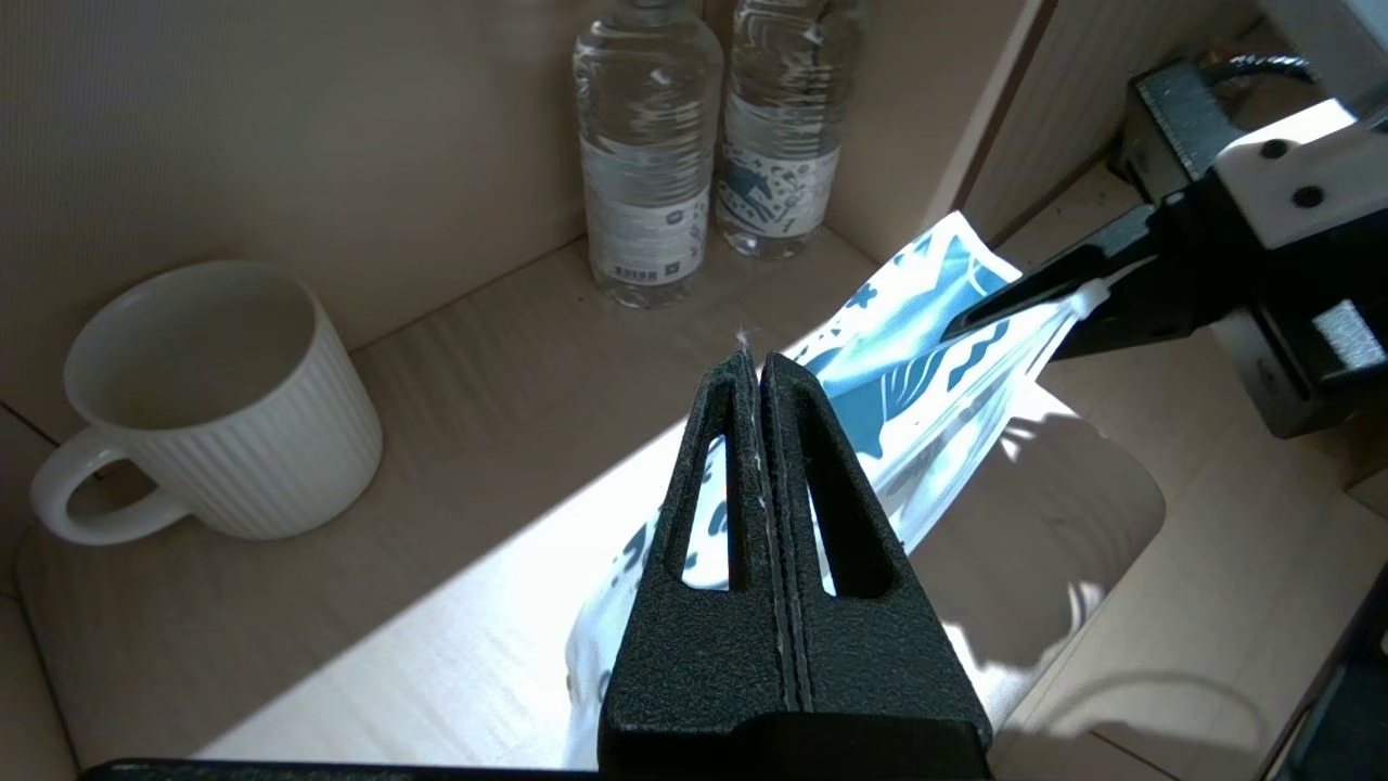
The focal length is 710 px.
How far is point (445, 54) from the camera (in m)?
0.326
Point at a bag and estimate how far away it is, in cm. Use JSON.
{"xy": [921, 348], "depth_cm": 23.4}
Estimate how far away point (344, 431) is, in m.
0.317
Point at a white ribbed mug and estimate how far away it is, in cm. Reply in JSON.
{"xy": [206, 400], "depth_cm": 31.5}
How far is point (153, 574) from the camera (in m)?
0.316
